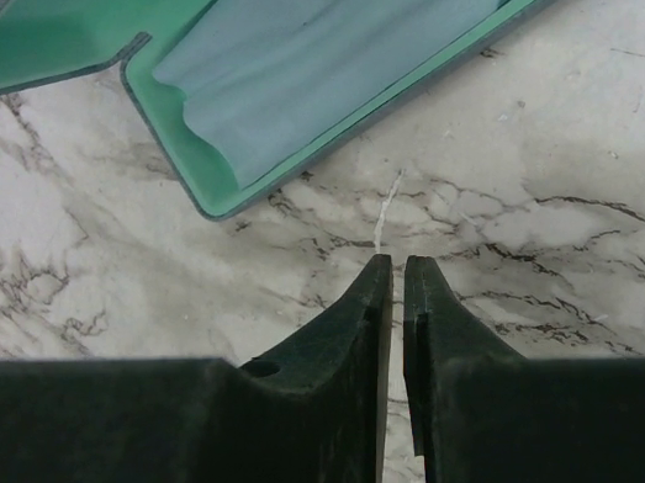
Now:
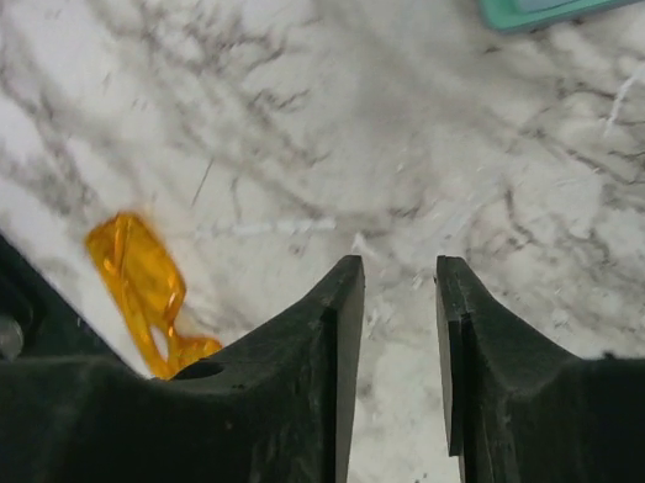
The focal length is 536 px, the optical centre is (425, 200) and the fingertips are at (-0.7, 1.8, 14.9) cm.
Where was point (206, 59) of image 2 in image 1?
[11, 302]
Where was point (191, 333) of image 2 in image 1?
out of view
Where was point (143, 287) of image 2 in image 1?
out of view
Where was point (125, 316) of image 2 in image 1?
out of view
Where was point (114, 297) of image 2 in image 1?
out of view
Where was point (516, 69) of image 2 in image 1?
[271, 240]
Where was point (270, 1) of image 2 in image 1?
[40, 232]
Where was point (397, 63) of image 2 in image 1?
[167, 262]
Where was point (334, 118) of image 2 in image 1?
[137, 332]
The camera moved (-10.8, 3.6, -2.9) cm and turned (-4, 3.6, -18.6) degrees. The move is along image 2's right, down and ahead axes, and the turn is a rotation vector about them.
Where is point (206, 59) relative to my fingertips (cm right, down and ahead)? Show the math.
In image 1: (11, 302)
Lens distortion: small
Corrected for the turn = (11, 302) rotated by (4, -3.6, 18.6) degrees = (-50, 119)
Disparity in x = -50 - 206 = -256 px
Pixels from centre = -50 - 425 = -475 px
Depth = (focal length * move right - pixels from centre * move ahead) / disparity = (536 * (-10.8) - (-475) * (-2.9)) / (-256) = (-5788.8 - 1377.5) / (-256) = -7166.3 / (-256) = 28.0 cm
Right of the camera = (x - centre x) * depth / focal length = (206 - 425) * 28.0 / 536 = -11.4 cm
Down from the camera = (y - centre y) * depth / focal length = (59 - 200) * 28.0 / 536 = -7.4 cm
Offset = (right, down, depth) - fingertips = (-11.4, -7.4, 28.0) - (-0.7, 1.8, 14.9) = (-10.7, -9.2, 13.1) cm
Between the fingers? no
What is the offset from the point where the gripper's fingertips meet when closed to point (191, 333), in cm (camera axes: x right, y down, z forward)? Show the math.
In image 1: out of view, so can't triangulate
Depth by eye ~ 31.3 cm
Right of the camera = (x - centre x) * depth / focal length = (191 - 425) * 31.3 / 536 = -13.7 cm
Down from the camera = (y - centre y) * depth / focal length = (333 - 200) * 31.3 / 536 = 7.8 cm
Offset = (right, down, depth) - fingertips = (-13.7, 7.8, 31.3) - (-0.7, 1.8, 14.9) = (-13.0, 6.0, 16.4) cm
Between the fingers? no
